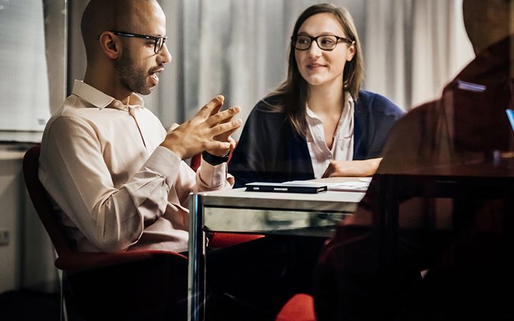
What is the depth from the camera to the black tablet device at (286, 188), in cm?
148.7
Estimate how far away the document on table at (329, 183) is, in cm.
163.9
